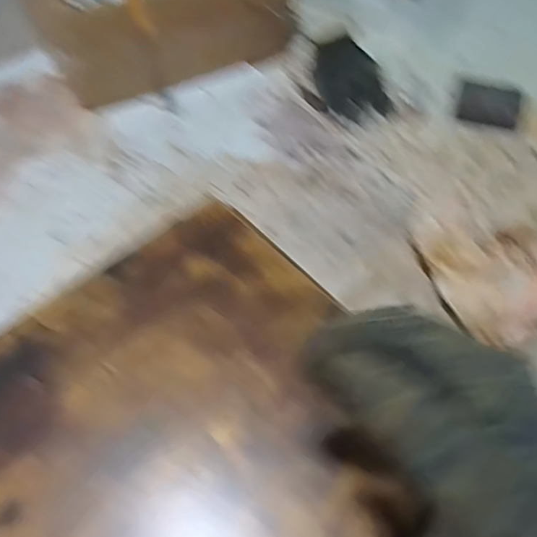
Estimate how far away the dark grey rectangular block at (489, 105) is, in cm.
72.6
